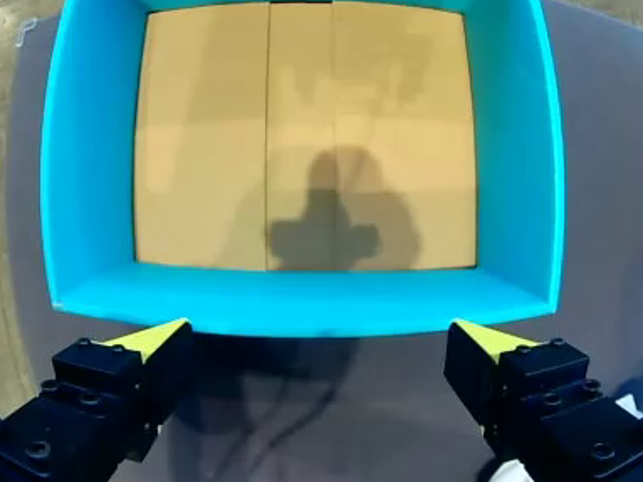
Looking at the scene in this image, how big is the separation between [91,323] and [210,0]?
39.6 centimetres

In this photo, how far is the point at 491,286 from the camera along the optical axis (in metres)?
0.27

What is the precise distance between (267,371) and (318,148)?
0.24 meters

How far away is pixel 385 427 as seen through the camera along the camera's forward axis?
1.239ft

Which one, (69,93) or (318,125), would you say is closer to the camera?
(69,93)

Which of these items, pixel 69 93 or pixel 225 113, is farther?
pixel 225 113

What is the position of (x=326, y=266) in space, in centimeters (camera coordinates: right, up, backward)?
(0.5, -2.4, -34.3)

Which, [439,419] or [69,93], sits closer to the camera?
[69,93]

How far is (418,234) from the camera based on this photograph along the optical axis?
33.9 centimetres

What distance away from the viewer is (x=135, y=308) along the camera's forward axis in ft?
0.72

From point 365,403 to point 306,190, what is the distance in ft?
0.80

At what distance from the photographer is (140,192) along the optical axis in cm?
33.2

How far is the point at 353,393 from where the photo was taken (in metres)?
0.37

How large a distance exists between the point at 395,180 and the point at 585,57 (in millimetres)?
317

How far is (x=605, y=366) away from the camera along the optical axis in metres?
0.38

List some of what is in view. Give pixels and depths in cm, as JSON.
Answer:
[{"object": "shoebox", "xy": [93, 116], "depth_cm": 24.9}]

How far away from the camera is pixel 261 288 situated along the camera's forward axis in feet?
0.94

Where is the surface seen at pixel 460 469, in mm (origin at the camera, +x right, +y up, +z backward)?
(188, -324, -391)
